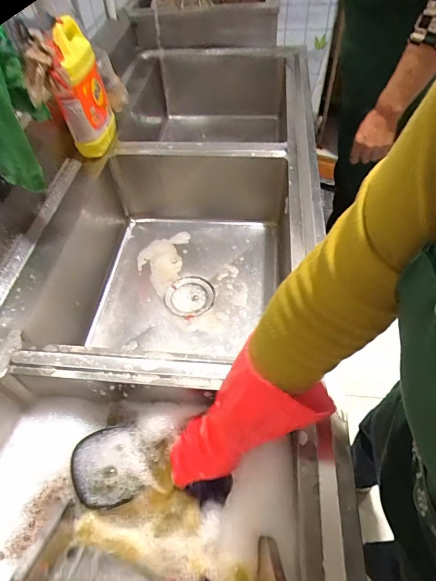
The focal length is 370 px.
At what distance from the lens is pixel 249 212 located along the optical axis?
94.6 centimetres

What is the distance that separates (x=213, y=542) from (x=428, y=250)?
472 mm

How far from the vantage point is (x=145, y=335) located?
0.771m

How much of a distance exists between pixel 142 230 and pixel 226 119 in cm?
55.0

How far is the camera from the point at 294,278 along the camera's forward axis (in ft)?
1.082

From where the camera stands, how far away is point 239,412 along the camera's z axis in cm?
42.8

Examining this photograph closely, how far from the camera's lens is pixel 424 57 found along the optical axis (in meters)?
0.724

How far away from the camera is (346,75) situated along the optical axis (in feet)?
3.164

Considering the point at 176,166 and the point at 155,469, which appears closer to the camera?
the point at 155,469

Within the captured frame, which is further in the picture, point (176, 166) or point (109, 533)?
point (176, 166)

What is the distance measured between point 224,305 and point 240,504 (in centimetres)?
40.7

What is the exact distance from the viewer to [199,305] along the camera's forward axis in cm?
81.2

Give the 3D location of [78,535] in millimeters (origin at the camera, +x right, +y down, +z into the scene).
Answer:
(-190, 333, 498)

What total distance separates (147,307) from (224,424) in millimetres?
423

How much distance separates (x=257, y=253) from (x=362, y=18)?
0.615 meters

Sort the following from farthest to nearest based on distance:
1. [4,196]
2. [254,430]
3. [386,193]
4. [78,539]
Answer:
[4,196]
[78,539]
[254,430]
[386,193]

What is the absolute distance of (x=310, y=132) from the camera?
0.858 m

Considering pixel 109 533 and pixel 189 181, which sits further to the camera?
pixel 189 181

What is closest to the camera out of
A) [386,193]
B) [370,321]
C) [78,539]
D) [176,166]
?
[386,193]

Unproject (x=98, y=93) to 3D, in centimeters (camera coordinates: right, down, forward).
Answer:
(-25.4, -41.8, 77.6)

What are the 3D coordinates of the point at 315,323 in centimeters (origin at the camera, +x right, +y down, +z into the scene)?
(8.6, 2.9, 32.3)

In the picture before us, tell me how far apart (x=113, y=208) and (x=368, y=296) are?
0.767m

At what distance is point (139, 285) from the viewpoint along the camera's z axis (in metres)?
0.856
